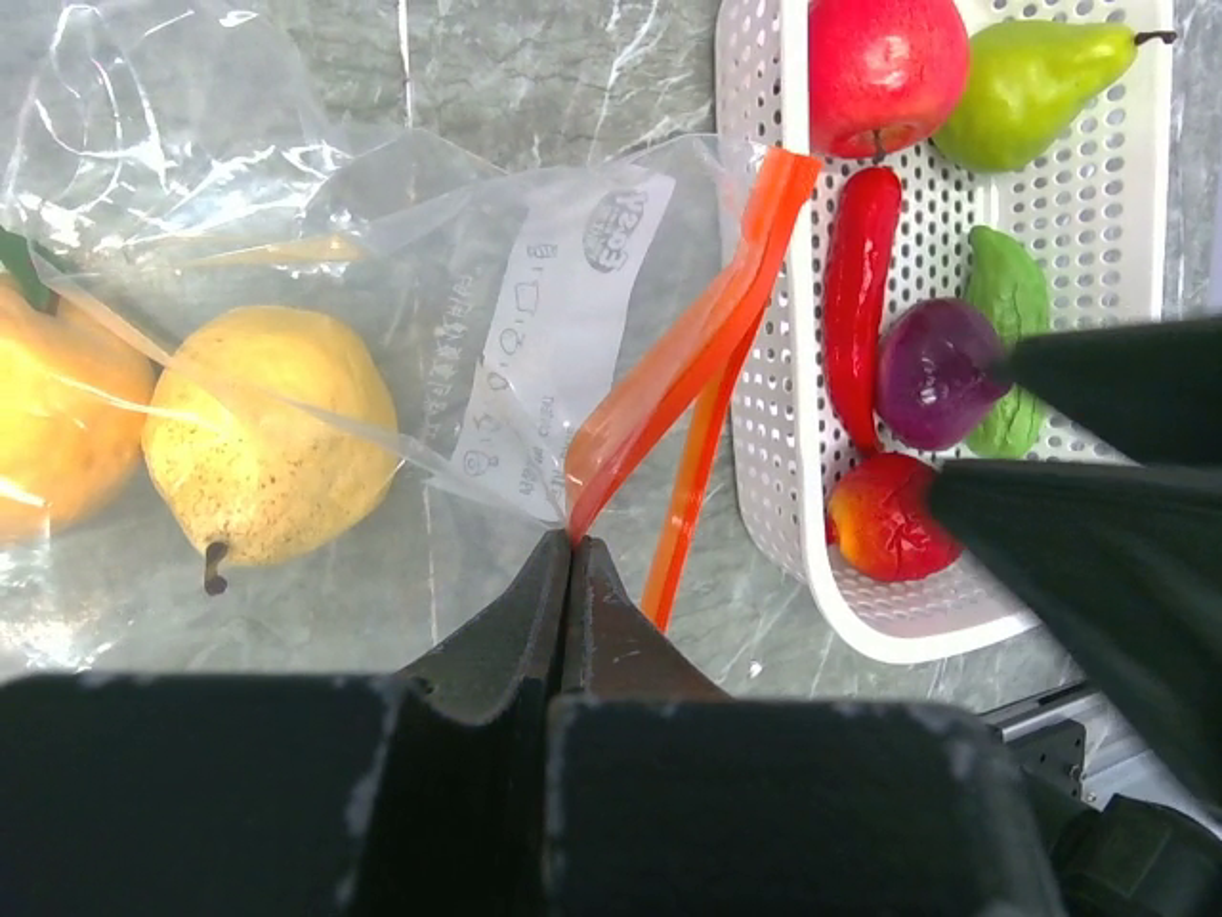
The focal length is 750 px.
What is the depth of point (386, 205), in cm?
29.4
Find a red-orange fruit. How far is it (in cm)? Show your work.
Position in the image: (888, 516)
Edge pixels: (865, 458), (911, 580)
Size in pixels = sqrt((911 - 865)^2 + (580 - 458)^2) = 130 px
Actual size: about 6.4 cm
Depth = focal length * actual size / size in pixels = 750 * 6.4 / 130 = 36.9 cm
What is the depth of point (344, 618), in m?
0.307
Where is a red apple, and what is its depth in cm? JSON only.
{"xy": [884, 67], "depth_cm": 31.0}
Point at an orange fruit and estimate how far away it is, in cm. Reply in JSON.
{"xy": [42, 430], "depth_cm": 21.2}
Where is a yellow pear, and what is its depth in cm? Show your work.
Position in the image: (268, 449)
Edge pixels: (159, 491), (379, 371)
Size in pixels = sqrt((379 - 159)^2 + (491 - 371)^2) = 251 px
Actual size: about 8.0 cm
Depth = focal length * actual size / size in pixels = 750 * 8.0 / 251 = 23.9 cm
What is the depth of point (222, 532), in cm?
22.7
